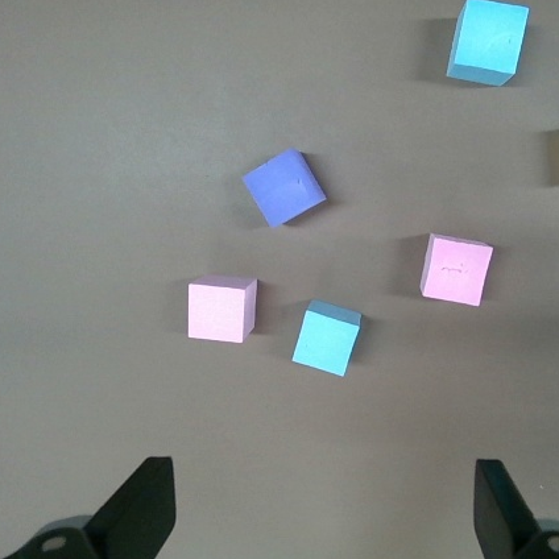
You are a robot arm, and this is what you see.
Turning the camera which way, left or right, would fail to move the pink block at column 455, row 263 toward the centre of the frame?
Left
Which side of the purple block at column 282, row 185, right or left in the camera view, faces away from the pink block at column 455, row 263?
Left
